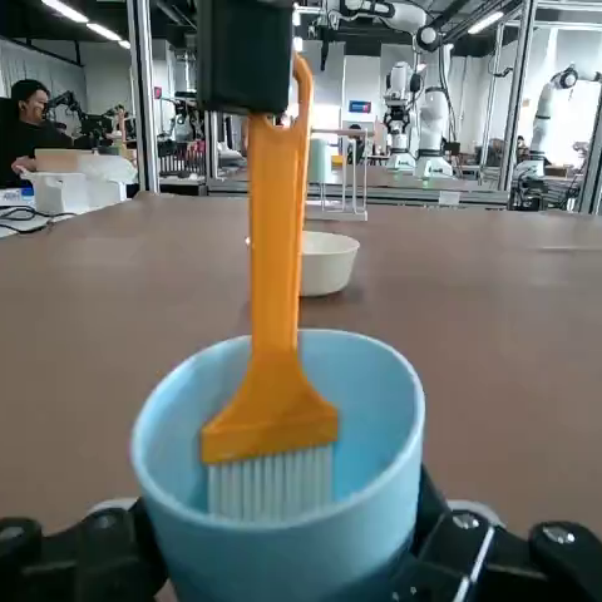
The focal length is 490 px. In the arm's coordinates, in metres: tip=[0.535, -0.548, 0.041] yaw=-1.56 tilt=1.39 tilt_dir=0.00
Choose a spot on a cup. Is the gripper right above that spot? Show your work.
Cup: pixel (290, 558)
Going straight down, the gripper lands at: (303, 465)
Offset right in the picture ≈ 0.001 m
Offset up in the picture ≈ -0.063 m
Picture right, in the arm's axes = (cos(yaw), sin(yaw)) = (cos(-1.56), sin(-1.56)) = (0.011, -1.000)
Picture up, in the arm's axes = (-sin(yaw), cos(yaw)) = (1.000, 0.011)
Move = offset right × picture right + offset up × picture up = 0.001 × (0.011, -1.000) + (-0.063) × (1.000, 0.011) = (-0.063, -0.002) m
New position = tip + move = (0.535, -0.548) + (-0.063, -0.002) = (0.472, -0.550) m
Distance to move = √((-0.063)² + (-0.002)²) = 0.063 m
Lined up (within 0.02 m)? 0.063 ≥ 0.02, so no
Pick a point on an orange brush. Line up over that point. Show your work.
Orange brush: pixel (274, 329)
Going straight down, the gripper lands at: (303, 465)
Offset right in the picture ≈ -0.007 m
Offset up in the picture ≈ -0.020 m, ignoring height (the point only appears above the landing spot because of the viewpoint)
Picture right, in the arm's axes = (cos(yaw), sin(yaw)) = (cos(-1.56), sin(-1.56)) = (0.011, -1.000)
Picture up, in the arm's axes = (-sin(yaw), cos(yaw)) = (1.000, 0.011)
Move = offset right × picture right + offset up × picture up = -0.007 × (0.011, -1.000) + (-0.020) × (1.000, 0.011) = (-0.020, 0.007) m
New position = tip + move = (0.535, -0.548) + (-0.020, 0.007) = (0.515, -0.541) m
Distance to move = √((-0.020)² + 0.007²) = 0.021 m
Lined up before moving (within 0.02 m)? 0.021 ≥ 0.02, so no
